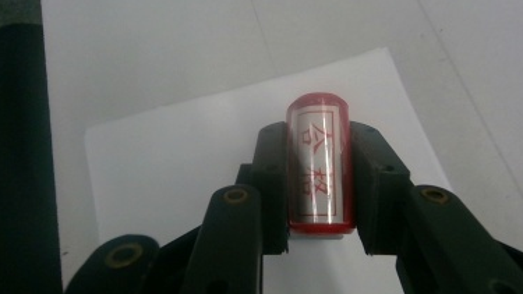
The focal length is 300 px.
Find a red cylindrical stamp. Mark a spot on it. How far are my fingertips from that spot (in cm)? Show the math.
Where the fingertips would meet: at (313, 153), depth ≈ 11.2 cm
Red cylindrical stamp: at (317, 120), depth ≈ 9.5 cm
Forward = object depth - fingertip depth = 9.5 - 11.2 = -1.7 cm
Right of the fingertips ≈ 0.0 cm
Down from the fingertips ≈ -1.2 cm
Straight-line distance = √(forward² + right² + down²) = √((-1.7)² + 0.0² + (-1.2)²) = 2.1 cm
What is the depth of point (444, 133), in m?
0.147
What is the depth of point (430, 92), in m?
0.153
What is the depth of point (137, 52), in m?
0.154
